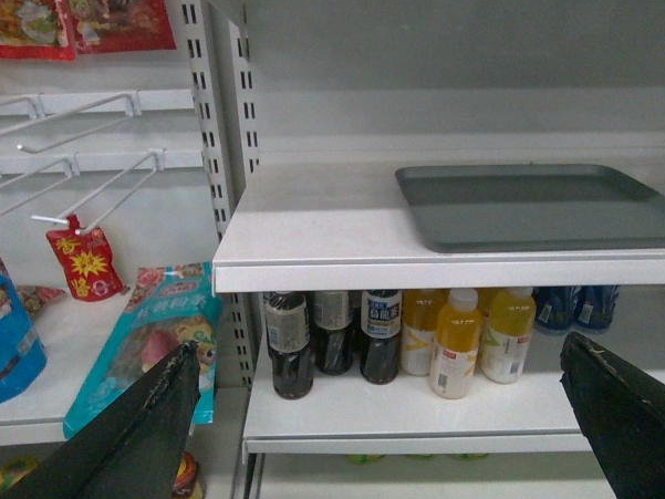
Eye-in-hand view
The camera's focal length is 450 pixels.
> Checking: how far is the teal snack bag at (152, 338) from my camera right now?
26.7 inches.
> Need depth of the spot at (652, 413) from the camera.
2.9 inches.
> If I'm looking through this camera, how far away is the spot at (440, 170)?
27.6 inches.
> Tell me the distance between the spot at (476, 342) and the teal snack bag at (152, 338).
19.0 inches.
> Is the spot at (351, 236) nearer to the point the photo was taken from than the spot at (476, 342)?
Yes.
